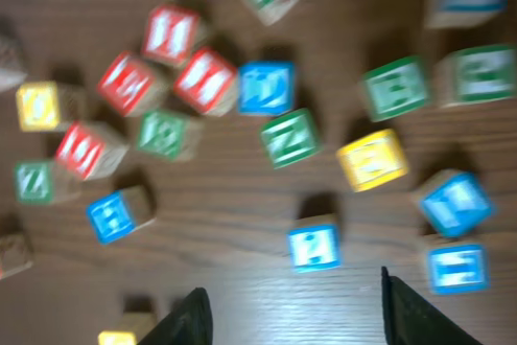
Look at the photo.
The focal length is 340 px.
Is the blue block located at x=265, y=76 small enough across to fit a 20 millimeters opening? True or false?
false
Depth to the blue block located at x=265, y=76, please.
In camera coordinates, the blue block located at x=265, y=76 has a depth of 211 millimeters.
